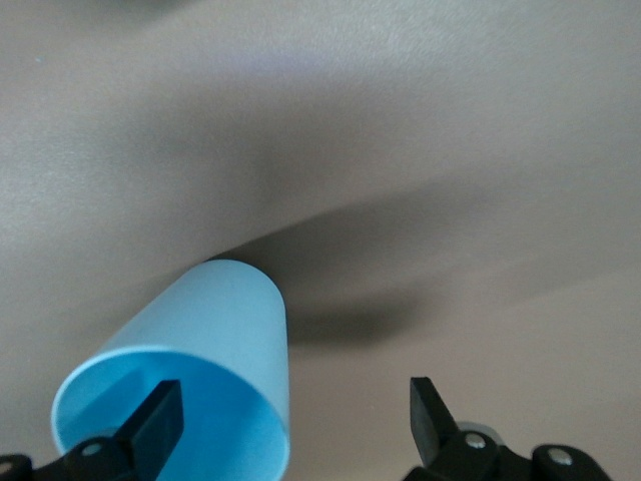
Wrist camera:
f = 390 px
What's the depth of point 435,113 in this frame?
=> 6.5 inches
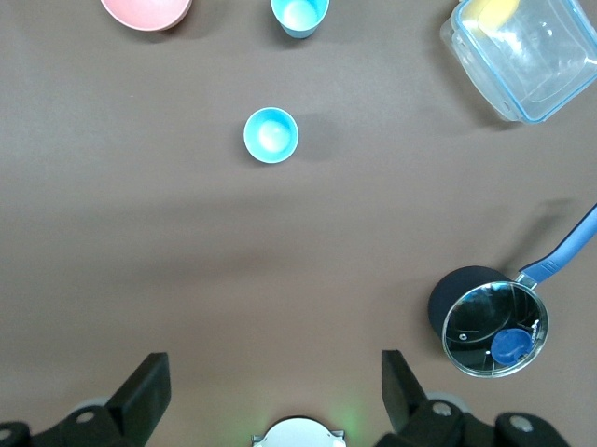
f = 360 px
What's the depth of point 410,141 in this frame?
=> 23.1 inches
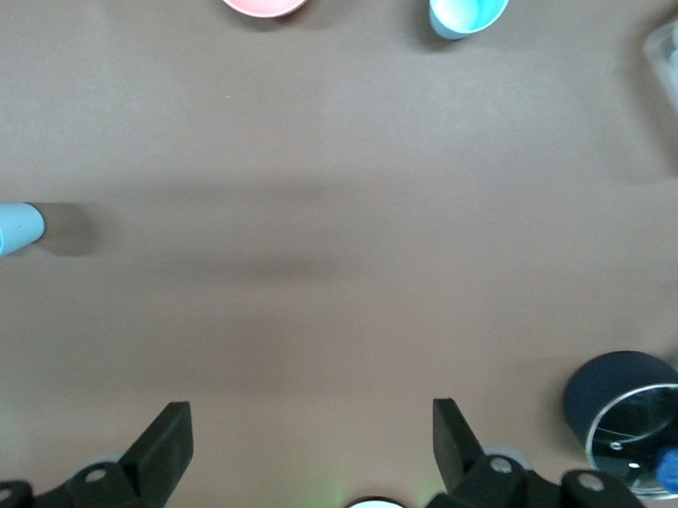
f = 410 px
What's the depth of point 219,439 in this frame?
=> 26.2 inches
